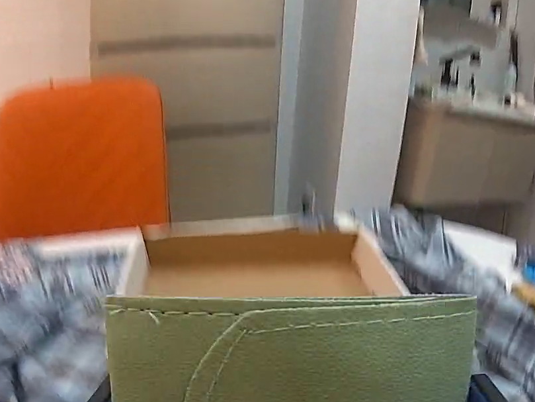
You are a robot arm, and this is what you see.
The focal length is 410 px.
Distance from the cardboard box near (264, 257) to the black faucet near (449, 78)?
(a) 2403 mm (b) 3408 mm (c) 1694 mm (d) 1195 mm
(c)
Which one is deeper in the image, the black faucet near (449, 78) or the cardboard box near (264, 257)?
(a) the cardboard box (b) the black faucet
(b)
